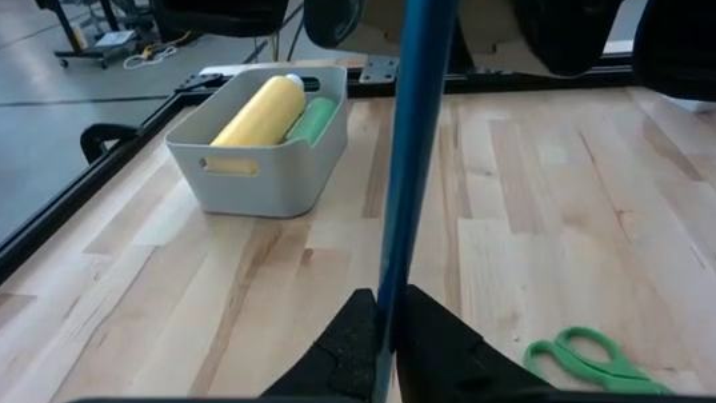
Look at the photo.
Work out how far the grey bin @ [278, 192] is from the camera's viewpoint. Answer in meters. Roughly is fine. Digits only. 0.39
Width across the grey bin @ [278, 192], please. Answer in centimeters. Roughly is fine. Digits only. 19
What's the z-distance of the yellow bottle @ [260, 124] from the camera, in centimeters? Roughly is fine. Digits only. 42
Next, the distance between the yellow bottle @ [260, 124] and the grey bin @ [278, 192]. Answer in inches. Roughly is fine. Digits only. 3
